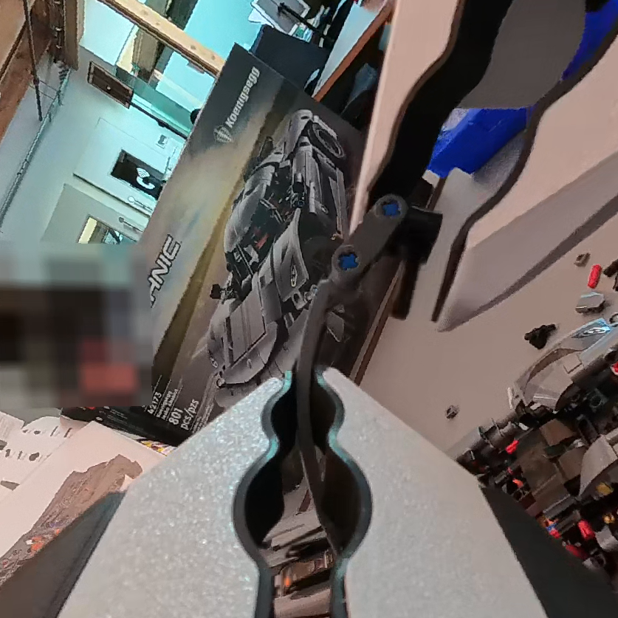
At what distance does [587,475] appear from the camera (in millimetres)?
249

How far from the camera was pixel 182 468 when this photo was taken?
96 millimetres

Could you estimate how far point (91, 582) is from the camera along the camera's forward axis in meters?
0.072

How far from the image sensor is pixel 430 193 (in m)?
0.721

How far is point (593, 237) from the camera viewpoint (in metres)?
0.422

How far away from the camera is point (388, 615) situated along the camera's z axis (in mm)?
67

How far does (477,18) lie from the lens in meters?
0.140

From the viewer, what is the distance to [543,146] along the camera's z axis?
12.4cm

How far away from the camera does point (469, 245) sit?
13.3cm

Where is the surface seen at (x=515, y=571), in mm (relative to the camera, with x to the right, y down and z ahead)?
(28, 36, 74)
